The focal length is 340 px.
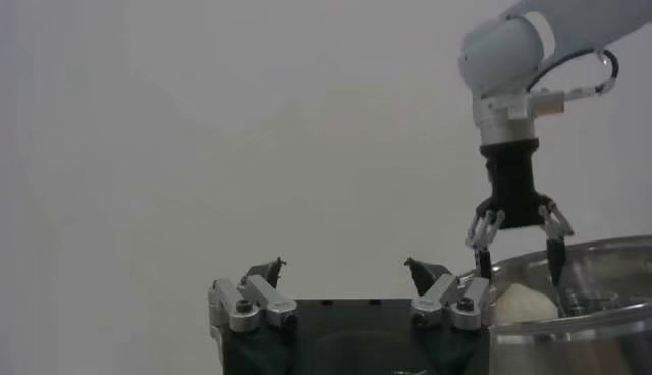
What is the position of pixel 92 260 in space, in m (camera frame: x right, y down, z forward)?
(-0.388, 0.118, 0.547)

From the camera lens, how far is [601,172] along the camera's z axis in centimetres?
70.4

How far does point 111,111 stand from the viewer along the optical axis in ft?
1.83

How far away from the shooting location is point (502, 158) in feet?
1.25

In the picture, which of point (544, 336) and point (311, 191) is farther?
point (311, 191)

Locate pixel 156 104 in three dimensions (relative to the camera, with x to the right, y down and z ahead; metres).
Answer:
(-0.292, -0.144, 0.568)

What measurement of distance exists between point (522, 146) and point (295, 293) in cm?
43.6

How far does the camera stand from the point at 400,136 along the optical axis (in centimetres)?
64.8

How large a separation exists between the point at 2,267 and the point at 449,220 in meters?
0.77

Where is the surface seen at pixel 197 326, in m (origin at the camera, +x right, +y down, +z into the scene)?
(-0.222, 0.234, 0.568)

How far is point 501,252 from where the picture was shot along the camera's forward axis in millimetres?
672

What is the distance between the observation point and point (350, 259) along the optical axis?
2.057 ft

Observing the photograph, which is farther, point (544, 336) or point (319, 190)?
point (319, 190)

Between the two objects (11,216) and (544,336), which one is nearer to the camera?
(544,336)

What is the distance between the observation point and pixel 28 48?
0.55 meters

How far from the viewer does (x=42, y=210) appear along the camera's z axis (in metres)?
0.54

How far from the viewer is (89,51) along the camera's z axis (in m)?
0.56

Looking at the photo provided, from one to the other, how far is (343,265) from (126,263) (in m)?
0.37

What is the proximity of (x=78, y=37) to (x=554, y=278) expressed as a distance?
79.9 cm

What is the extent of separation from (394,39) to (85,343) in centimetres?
76.1

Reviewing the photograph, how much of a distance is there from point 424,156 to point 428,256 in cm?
19.5
